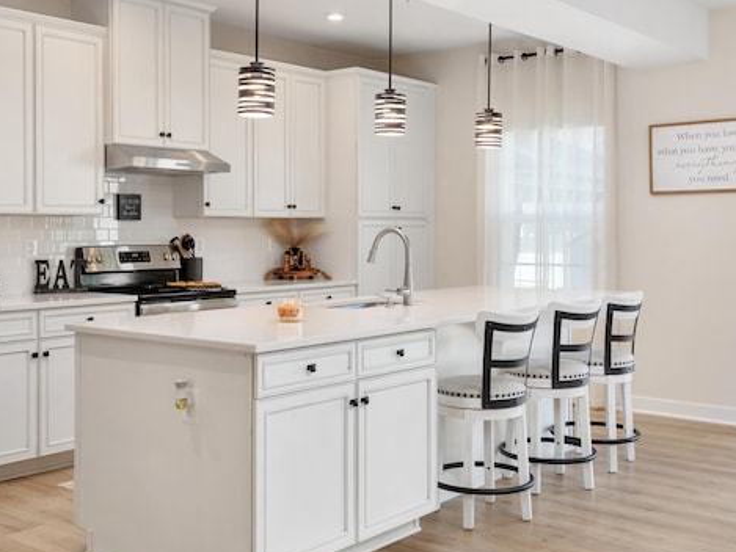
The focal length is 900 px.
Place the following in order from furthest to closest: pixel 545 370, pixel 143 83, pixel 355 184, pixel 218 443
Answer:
pixel 355 184
pixel 143 83
pixel 545 370
pixel 218 443

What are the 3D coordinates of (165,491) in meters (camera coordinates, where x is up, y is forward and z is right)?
(-0.78, 3.26, -0.73)

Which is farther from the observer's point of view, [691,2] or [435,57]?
[435,57]

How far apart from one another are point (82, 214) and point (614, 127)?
12.3 feet

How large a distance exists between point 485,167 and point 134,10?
298 cm

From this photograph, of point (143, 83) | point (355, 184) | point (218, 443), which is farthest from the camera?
point (355, 184)

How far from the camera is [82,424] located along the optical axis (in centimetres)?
353

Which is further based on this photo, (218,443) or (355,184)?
(355,184)

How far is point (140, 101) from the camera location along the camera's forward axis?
533 centimetres

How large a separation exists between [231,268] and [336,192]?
1016mm

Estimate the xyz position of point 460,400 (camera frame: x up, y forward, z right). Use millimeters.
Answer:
(-535, 3885, 397)

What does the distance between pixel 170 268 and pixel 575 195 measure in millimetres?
2965

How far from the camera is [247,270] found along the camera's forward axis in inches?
262

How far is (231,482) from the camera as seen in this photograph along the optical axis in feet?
10.0

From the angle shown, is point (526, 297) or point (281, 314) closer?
point (281, 314)

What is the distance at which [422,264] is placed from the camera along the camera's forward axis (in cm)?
739

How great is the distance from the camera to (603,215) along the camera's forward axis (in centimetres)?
649

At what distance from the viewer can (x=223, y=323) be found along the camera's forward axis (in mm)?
3499

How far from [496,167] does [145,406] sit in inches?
169

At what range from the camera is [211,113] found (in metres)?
5.93

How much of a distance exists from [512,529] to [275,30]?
4.12m

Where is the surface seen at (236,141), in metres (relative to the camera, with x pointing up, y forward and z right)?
(0.93, 6.17, -0.91)

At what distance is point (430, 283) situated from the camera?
7.45 m
